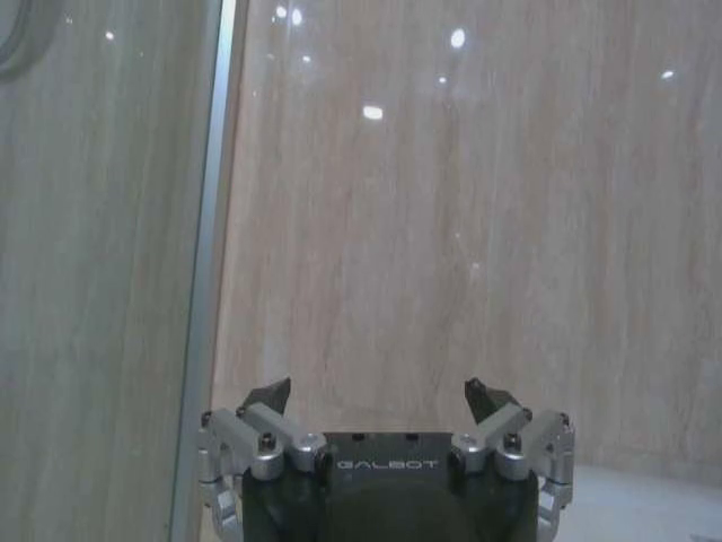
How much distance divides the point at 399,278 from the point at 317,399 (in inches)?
7.20

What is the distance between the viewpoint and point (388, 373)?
55.3 cm

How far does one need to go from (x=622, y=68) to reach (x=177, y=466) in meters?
0.822

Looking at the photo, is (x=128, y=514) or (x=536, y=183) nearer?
(x=128, y=514)

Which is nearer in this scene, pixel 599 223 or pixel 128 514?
pixel 128 514

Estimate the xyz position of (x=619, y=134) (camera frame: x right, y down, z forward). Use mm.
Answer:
(419, -181, 593)

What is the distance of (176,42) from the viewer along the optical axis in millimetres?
542

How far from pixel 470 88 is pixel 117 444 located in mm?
669

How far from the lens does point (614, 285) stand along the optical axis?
1.891 feet

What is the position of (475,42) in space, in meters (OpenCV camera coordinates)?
(0.184, -0.294, 0.596)

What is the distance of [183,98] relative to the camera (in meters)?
0.530

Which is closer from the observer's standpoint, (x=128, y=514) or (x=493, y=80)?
(x=128, y=514)

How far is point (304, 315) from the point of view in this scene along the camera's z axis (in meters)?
0.552

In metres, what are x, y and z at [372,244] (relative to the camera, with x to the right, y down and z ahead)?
(0.015, -0.044, 0.567)

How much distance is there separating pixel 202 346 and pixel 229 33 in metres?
0.351

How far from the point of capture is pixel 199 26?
545 millimetres

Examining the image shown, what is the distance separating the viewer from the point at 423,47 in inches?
23.31

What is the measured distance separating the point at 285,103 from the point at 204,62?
0.122 metres

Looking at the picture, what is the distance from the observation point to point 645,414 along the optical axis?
1.832 feet

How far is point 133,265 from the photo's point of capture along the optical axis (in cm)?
52.0

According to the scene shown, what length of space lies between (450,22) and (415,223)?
0.258 m
